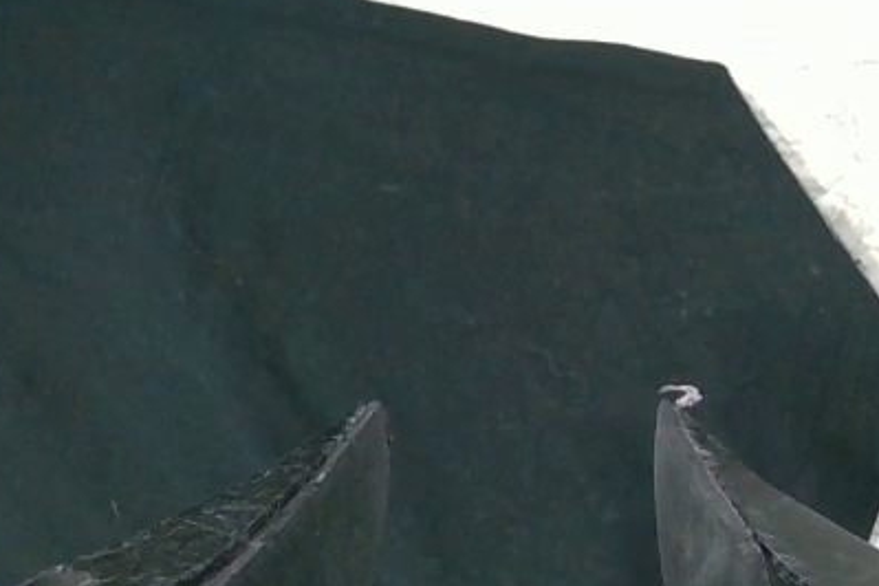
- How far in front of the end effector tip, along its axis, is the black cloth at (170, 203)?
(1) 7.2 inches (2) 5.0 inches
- 2
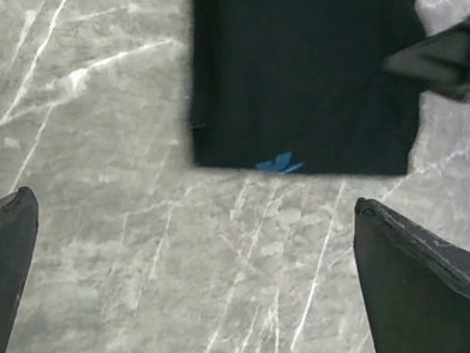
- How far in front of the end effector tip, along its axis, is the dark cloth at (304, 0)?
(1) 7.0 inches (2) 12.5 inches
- 2
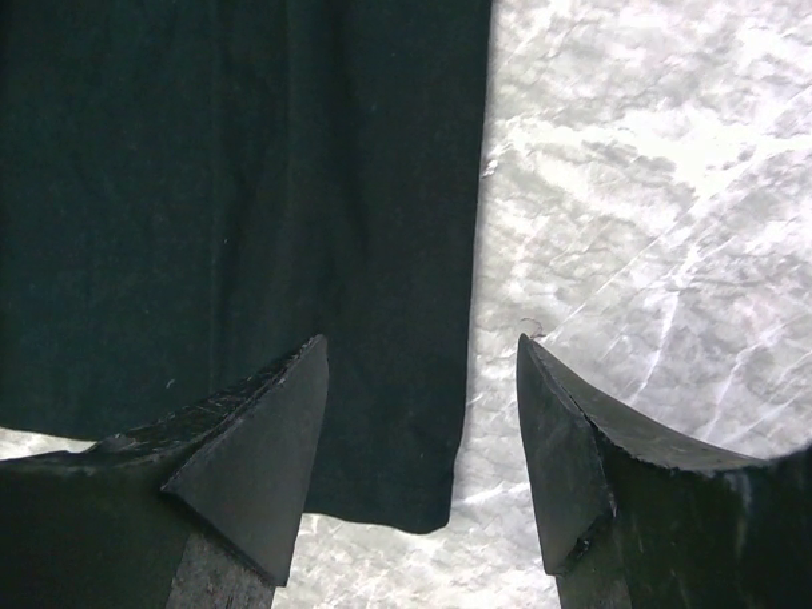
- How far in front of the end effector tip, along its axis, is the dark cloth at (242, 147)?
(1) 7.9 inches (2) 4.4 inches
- 2
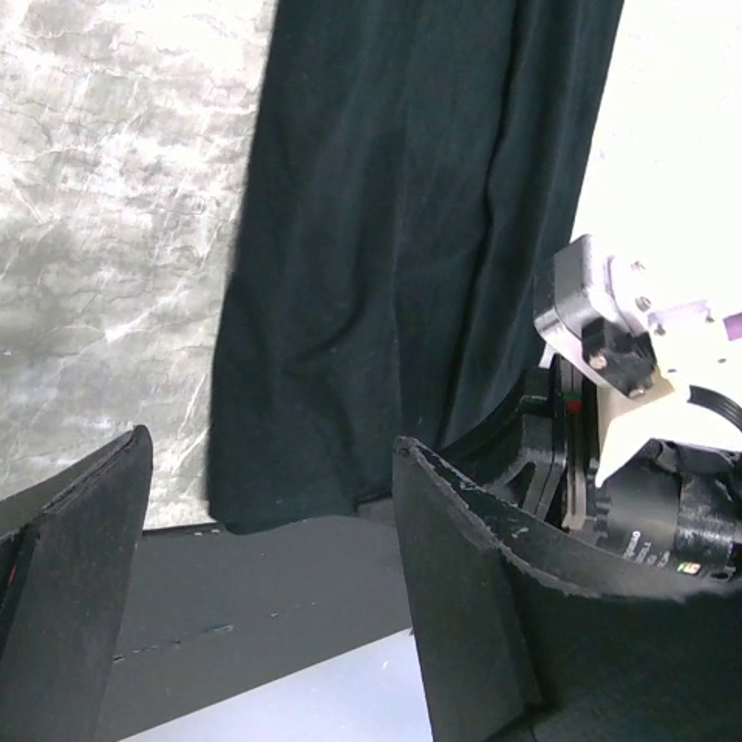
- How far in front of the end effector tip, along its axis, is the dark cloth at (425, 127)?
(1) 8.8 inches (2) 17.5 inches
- 1
